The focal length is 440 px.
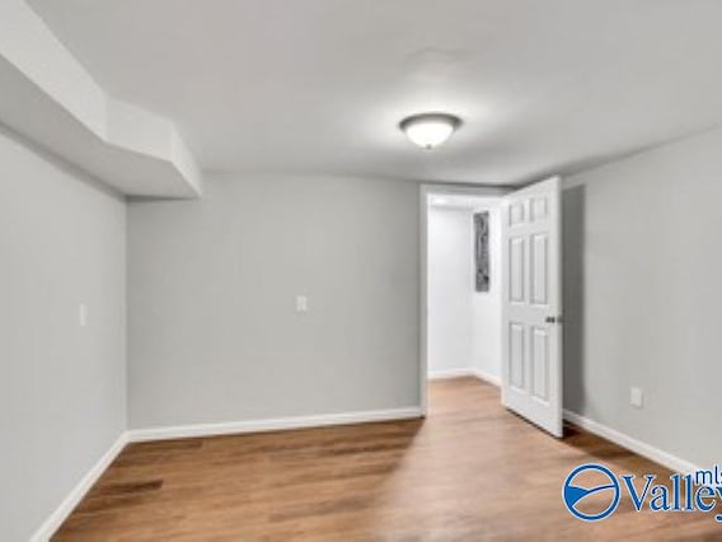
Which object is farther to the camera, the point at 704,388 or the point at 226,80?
the point at 704,388

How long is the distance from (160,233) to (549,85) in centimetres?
299

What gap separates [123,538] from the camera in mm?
2221

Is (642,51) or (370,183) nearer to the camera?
(642,51)

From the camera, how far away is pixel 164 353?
3.57 metres

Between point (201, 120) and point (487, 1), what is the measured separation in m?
1.67

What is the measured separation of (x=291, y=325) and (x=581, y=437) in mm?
2512

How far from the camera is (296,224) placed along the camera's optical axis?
380cm

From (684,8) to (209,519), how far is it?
3014 millimetres

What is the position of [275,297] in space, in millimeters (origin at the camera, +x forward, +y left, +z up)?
(3754, 725, -221)

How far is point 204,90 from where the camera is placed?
2.05 metres

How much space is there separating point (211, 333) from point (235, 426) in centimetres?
79

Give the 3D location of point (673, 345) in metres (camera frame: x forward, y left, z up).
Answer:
(2.83, -2.06, -0.49)

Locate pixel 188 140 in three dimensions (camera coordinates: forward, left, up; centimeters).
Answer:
(281, 108, 82)

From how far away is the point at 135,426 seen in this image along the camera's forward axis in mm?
3528

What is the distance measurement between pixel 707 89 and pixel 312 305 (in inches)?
117

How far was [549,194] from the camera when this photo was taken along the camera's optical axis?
341 cm

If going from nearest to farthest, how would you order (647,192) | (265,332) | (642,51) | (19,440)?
1. (642,51)
2. (19,440)
3. (647,192)
4. (265,332)

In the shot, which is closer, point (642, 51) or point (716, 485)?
point (642, 51)

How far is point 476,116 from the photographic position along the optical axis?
2.35 m

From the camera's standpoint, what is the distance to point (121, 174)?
278 centimetres

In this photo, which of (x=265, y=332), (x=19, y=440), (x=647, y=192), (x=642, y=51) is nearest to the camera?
(x=642, y=51)

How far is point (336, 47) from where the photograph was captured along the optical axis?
1644mm
